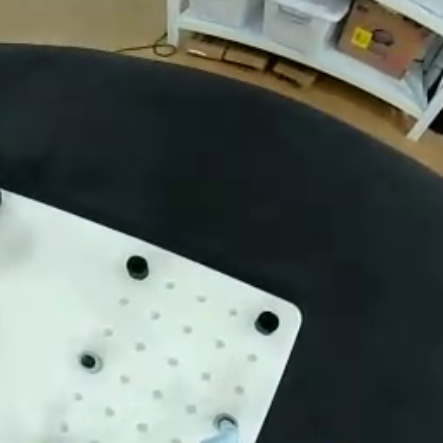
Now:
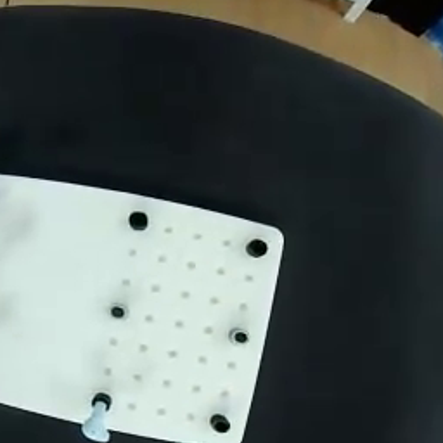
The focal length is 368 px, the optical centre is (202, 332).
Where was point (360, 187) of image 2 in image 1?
[398, 276]
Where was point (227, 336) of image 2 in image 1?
[212, 420]
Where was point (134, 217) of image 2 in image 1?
[132, 262]
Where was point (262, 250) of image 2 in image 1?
[272, 326]
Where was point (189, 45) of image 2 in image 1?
[234, 107]
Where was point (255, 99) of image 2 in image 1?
[293, 168]
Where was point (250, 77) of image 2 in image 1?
[291, 145]
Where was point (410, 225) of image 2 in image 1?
out of view
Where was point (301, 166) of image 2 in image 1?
[334, 244]
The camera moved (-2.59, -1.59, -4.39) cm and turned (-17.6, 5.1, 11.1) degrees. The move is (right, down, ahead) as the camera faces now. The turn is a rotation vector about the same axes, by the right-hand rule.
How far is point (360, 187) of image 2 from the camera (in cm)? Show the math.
In image 1: (398, 276)
Lens distortion: too large to triangulate
Depth ≈ 25.9 cm
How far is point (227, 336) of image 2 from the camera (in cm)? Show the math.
In image 1: (212, 420)
Lens distortion: small
Without the rotation = (212, 420) rotated by (17.6, -5.1, -11.1) degrees = (185, 306)
Parallax in x = 185 - 227 = -42 px
Pixels from centre = 185 - 202 = -17 px
Depth = (focal length · move right - pixels from centre · move ahead) / parallax = (368 · (-2.59) - (-17) · (-4.39)) / (-42) = (-953.12 - 74.63) / (-42) = -1027.75 / (-42) = 24.5 cm
